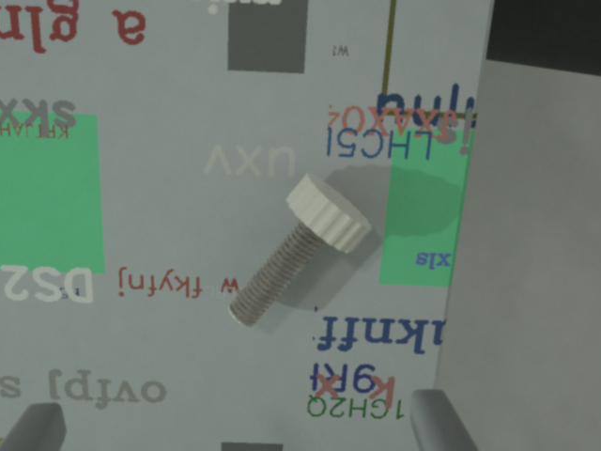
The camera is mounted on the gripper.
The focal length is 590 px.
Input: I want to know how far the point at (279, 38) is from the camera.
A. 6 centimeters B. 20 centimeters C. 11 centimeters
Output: B
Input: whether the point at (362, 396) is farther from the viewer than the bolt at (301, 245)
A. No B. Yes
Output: B
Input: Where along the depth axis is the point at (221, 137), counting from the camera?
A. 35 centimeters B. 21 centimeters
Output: B
